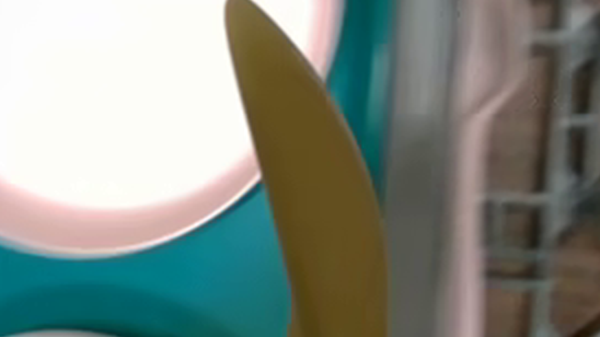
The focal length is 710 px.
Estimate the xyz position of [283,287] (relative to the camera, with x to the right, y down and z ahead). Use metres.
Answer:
(-0.006, 0.045, 0.262)

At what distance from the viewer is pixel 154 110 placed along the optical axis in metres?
0.267

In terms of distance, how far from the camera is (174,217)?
0.843 feet

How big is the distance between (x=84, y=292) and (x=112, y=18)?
0.106 m

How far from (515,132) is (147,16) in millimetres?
139

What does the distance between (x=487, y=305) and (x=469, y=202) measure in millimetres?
50

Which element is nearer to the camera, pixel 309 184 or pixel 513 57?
pixel 309 184

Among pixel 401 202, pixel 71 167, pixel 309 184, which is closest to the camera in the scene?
pixel 309 184

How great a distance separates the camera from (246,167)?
254mm

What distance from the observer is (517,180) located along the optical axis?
0.783ft

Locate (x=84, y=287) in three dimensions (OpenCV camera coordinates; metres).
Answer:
(-0.085, 0.047, 0.274)

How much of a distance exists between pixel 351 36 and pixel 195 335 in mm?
125

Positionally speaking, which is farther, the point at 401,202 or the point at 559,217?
the point at 559,217

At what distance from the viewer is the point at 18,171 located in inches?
10.79

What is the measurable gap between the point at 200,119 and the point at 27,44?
7.5 centimetres

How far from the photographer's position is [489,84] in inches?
8.83

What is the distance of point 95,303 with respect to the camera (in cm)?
27.4

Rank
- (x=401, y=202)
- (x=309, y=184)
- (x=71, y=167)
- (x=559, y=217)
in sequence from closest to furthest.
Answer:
1. (x=309, y=184)
2. (x=401, y=202)
3. (x=559, y=217)
4. (x=71, y=167)

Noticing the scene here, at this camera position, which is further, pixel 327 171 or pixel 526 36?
pixel 526 36

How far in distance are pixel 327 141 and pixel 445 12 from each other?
97mm

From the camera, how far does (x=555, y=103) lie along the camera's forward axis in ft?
0.782

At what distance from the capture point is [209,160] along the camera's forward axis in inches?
10.32

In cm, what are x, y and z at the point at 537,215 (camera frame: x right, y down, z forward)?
(7.8, 1.6, 23.6)
